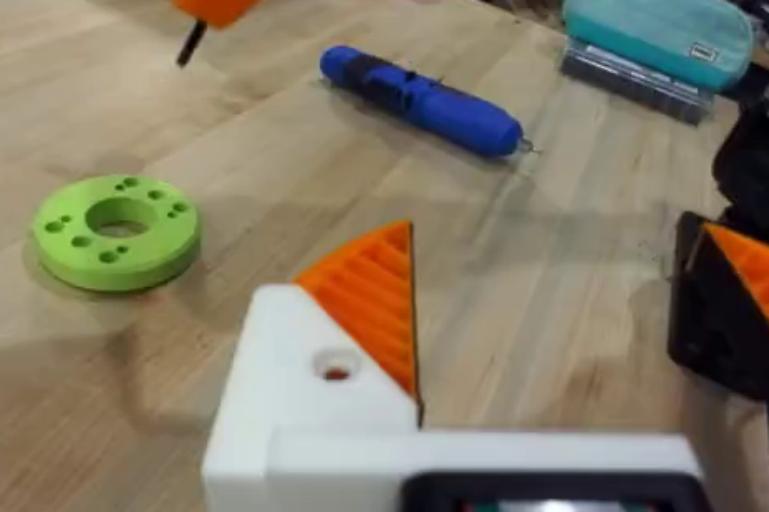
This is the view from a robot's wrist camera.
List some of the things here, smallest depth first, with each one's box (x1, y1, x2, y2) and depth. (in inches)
- green plastic disc: [31, 176, 201, 292], 14.6 in
- blue electric screwdriver: [320, 46, 535, 157], 21.1 in

